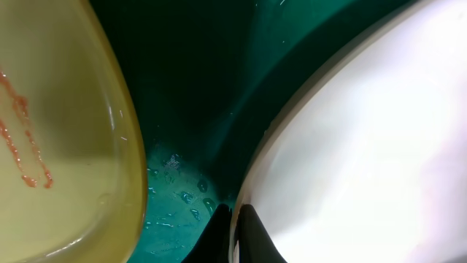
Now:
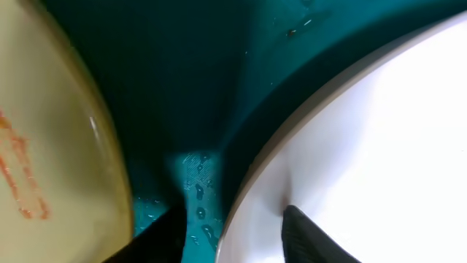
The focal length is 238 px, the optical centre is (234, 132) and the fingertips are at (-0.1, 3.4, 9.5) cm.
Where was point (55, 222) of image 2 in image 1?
[59, 192]
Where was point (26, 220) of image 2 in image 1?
[29, 188]
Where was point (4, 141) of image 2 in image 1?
[4, 99]
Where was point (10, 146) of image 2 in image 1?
[10, 105]
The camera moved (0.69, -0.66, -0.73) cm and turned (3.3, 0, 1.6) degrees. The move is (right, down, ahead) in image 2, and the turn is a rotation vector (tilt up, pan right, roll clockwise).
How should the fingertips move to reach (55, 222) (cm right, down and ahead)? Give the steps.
Same point in image 1: (59, 192)
Lens distortion: small
Without the rotation = (59, 192) rotated by (-3.3, 0, -1.6) degrees = (58, 212)
Parallax in y = 212 - 222 = -10 px
Pixels from centre = 212 - 132 = 80 px
Depth = (focal length * move down - pixels from centre * move ahead) / parallax = (238 * (-0.66) - 80 * (-0.73)) / (-10) = (-157.08 - (-58.4)) / (-10) = -98.68 / (-10) = 9.9 cm
Right of the camera ~ -7.6 cm
Down from the camera ~ 3.8 cm
From the fingertips = (right, down, depth) - fingertips = (-7.6, 3.8, 9.9) - (-0.1, 3.4, 9.5) = (-7.5, 0.4, 0.4) cm
If I closed now, would that point be between the fingertips? no
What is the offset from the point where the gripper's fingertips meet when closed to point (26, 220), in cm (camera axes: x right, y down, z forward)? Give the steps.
Same point in image 1: (29, 188)
Lens distortion: small, but the shift is too small to rely on once the turn is undone
Depth by eye ~ 9.2 cm
Right of the camera ~ -8.2 cm
Down from the camera ~ 3.5 cm
From the fingertips = (right, down, depth) - fingertips = (-8.2, 3.5, 9.2) - (-0.1, 3.4, 9.5) = (-8.1, 0.1, -0.3) cm
If I closed now, would that point be between the fingertips? no
